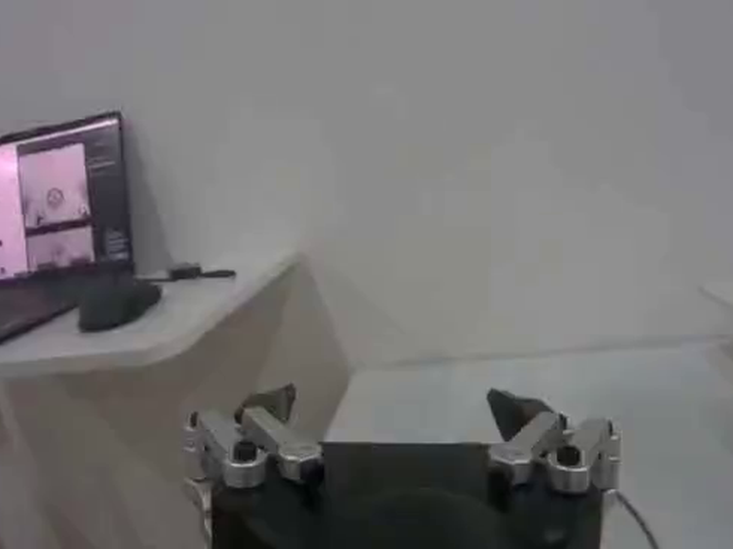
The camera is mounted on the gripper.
Check: the laptop at 38,202 nearer than 0.31 m to camera? Reply YES or NO. NO
Give me the direct distance from the laptop at 38,202 to the spot at pixel 312,334. Answer in meters. Roughly 0.475 m
Now find how far the spot at pixel 654,151 is from the spot at pixel 544,391. Answer in meters. Roughly 0.336 m
please estimate depth for the spot at pixel 236,90
Answer in meters. Roughly 0.703 m
Tell me which of the spot at pixel 312,334 and the spot at pixel 654,151 sits nearer to the lens. The spot at pixel 654,151
How far back from the lens is the spot at pixel 723,370 in meters? Roughly 0.357 m
dist the spot at pixel 223,160 to the spot at pixel 723,370 in meters? Roughly 0.651 m
If you measured from the camera, would the spot at pixel 223,160 or the spot at pixel 544,391 be closer? The spot at pixel 544,391
